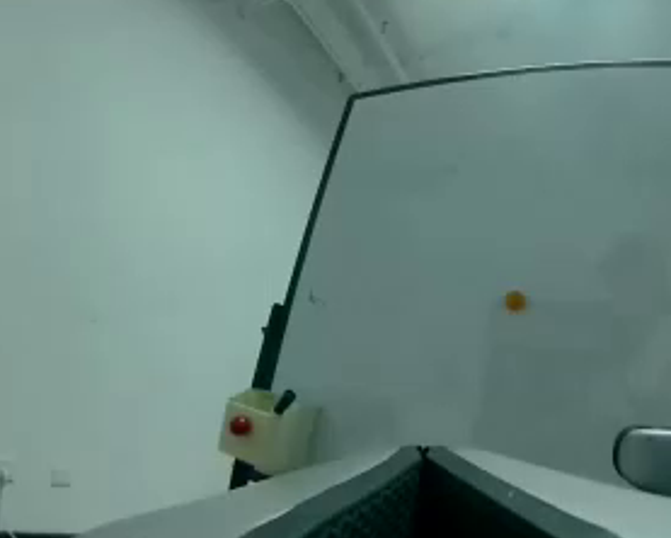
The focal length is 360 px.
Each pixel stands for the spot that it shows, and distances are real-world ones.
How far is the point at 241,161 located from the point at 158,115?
0.564 meters

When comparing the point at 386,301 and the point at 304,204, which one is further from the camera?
the point at 304,204

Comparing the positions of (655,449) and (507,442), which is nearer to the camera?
(655,449)

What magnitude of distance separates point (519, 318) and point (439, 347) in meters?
0.135

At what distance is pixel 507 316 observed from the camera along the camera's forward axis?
0.521 metres

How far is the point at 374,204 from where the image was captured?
74.0 centimetres

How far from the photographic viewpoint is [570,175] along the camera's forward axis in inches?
21.71

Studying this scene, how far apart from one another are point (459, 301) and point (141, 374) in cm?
165.5

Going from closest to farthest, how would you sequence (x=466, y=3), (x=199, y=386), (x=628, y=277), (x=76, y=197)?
(x=628, y=277)
(x=76, y=197)
(x=199, y=386)
(x=466, y=3)

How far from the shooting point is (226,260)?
2.126 metres

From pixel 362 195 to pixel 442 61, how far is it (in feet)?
8.672

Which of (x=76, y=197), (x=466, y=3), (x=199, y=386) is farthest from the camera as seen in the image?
(x=466, y=3)

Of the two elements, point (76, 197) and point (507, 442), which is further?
point (76, 197)

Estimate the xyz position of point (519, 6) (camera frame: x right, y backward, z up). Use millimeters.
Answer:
(1243, -2094, 1944)

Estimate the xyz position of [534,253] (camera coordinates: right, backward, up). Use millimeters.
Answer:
(320, -535, 27)

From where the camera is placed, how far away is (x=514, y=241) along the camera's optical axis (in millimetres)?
561

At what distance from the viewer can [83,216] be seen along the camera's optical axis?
150.5 cm

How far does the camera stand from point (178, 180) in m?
1.883

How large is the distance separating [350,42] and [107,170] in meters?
1.927

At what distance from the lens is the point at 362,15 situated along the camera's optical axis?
2.283 meters

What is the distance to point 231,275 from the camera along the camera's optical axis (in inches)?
84.73

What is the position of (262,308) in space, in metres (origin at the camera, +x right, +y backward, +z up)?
(-0.459, -2.328, -0.249)

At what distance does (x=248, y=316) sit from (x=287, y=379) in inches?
63.71
